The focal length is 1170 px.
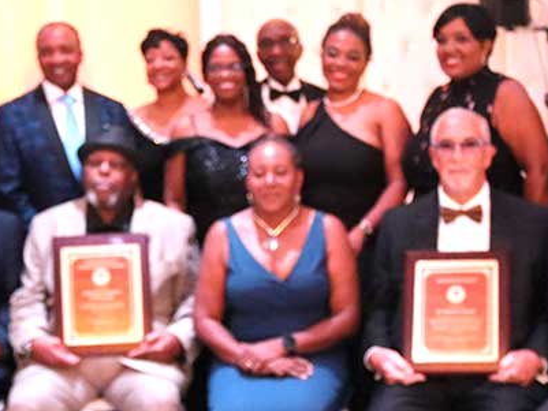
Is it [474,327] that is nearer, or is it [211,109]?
[474,327]

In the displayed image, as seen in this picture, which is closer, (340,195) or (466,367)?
(466,367)

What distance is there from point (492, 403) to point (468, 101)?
0.99 m

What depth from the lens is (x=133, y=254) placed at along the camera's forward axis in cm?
370

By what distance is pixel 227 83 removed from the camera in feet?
13.1

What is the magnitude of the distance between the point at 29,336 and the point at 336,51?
1.38 metres

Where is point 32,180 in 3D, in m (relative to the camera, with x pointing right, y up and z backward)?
(-0.84, 0.08, -4.10)

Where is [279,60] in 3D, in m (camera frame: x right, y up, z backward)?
(0.02, 0.52, -4.28)

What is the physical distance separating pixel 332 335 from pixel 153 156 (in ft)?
3.37

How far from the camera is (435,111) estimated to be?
12.6 feet

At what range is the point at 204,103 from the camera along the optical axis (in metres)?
4.23

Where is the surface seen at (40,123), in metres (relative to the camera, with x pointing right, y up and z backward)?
(-0.81, 0.28, -4.08)

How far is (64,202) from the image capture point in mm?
4060

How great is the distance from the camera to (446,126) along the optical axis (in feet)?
11.3

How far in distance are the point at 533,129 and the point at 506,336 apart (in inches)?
28.2

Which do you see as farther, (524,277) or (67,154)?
(67,154)

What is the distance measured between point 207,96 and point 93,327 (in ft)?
3.73

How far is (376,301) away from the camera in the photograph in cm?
359

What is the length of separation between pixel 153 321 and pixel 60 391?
377 millimetres

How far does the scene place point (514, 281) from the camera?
3.46 meters

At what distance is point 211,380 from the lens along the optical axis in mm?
3588
